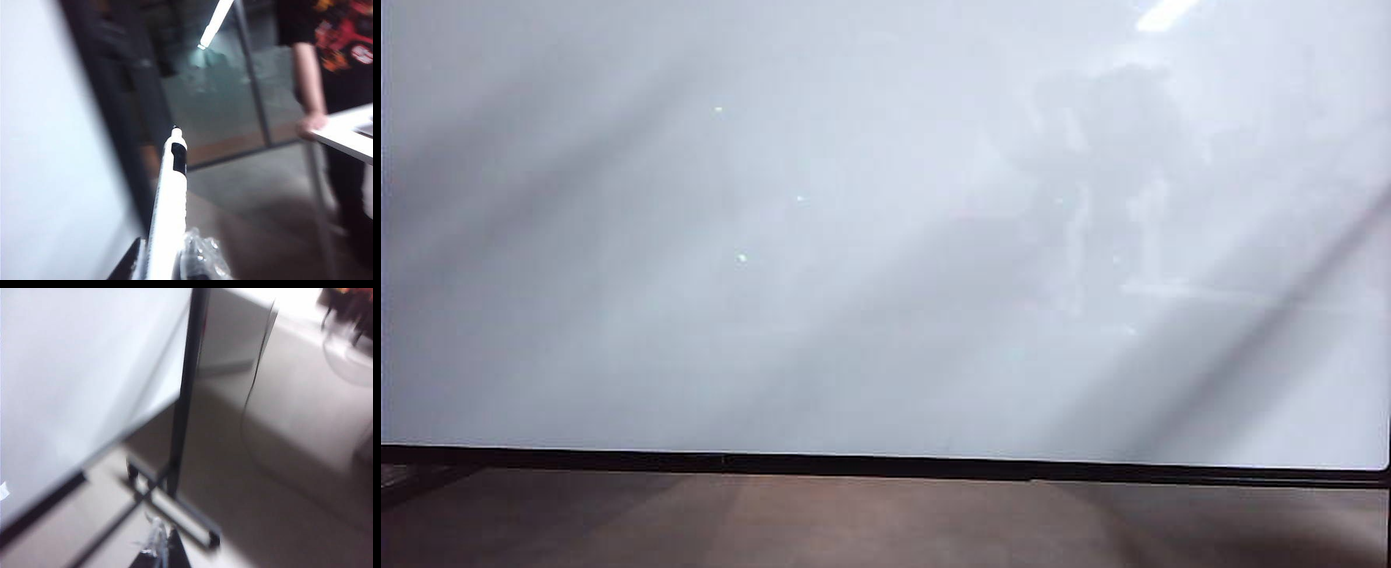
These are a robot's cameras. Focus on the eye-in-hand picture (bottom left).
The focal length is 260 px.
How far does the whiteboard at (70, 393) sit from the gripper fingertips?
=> About 35.9 centimetres from the whiteboard at (70, 393).
